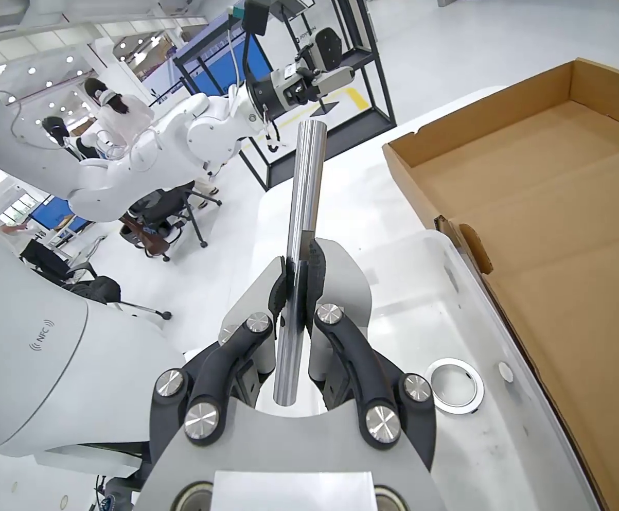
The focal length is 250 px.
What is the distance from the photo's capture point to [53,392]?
9.69 inches

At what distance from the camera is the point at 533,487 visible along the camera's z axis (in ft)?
0.542

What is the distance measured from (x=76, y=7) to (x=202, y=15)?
84.03 inches

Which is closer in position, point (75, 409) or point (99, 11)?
point (75, 409)

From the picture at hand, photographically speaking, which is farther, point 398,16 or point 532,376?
point 398,16

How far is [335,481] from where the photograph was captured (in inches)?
1.96

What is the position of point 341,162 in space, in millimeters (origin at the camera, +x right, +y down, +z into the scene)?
(67, -217, 587)

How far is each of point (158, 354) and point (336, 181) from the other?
1.494 ft

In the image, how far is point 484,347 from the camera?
0.205 meters

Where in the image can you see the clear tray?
[507, 441]

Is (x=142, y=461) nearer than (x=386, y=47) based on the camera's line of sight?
Yes

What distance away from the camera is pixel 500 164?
0.373 m

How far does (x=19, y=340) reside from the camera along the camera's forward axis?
23.4cm

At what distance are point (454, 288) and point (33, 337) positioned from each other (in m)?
0.441

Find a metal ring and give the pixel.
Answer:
[454,386]

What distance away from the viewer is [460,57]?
2109 millimetres

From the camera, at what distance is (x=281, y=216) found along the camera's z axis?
569 mm

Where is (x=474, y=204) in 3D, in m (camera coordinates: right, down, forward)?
(0.231, -0.072, 0.353)

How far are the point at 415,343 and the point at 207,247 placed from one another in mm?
2181

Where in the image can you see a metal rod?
(307, 184)
